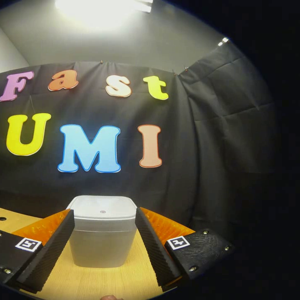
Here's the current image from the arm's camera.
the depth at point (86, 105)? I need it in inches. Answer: Looks like 27.7 in.
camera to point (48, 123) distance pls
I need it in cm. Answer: The camera is 58.5 cm from point (48, 123).
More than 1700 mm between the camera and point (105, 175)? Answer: no
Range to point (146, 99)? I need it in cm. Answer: Its depth is about 89.9 cm.
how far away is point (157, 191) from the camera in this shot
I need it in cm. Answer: It's 83.4 cm away.
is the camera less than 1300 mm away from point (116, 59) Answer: yes
